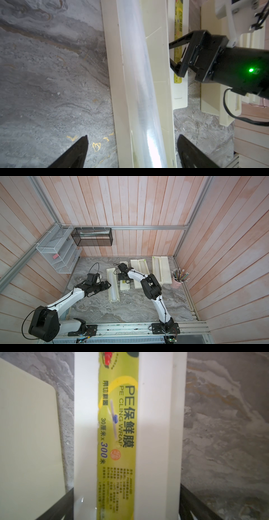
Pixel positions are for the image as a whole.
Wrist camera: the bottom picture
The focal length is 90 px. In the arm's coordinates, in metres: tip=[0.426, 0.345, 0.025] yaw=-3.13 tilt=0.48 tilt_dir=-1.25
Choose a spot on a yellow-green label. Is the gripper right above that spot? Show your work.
Yellow-green label: at (117, 424)
Where the gripper would land: (129, 488)
Error right in the picture ≈ -0.003 m
Error up in the picture ≈ 0.057 m
Picture right, in the arm's axes = (cos(yaw), sin(yaw)) = (cos(-3.13), sin(-3.13)) = (-1.000, -0.012)
Picture up, in the arm's axes = (-sin(yaw), cos(yaw)) = (0.012, -1.000)
Move = error right × picture right + error up × picture up = -0.003 × (-1.000, -0.012) + 0.057 × (0.012, -1.000) = (0.004, -0.057) m
New position = tip + move = (0.426, 0.345) + (0.004, -0.057) = (0.430, 0.288) m
Distance to move = √(0.004² + (-0.057)²) = 0.057 m
Lined up (within 0.02 m)? 0.057 ≥ 0.02, so no
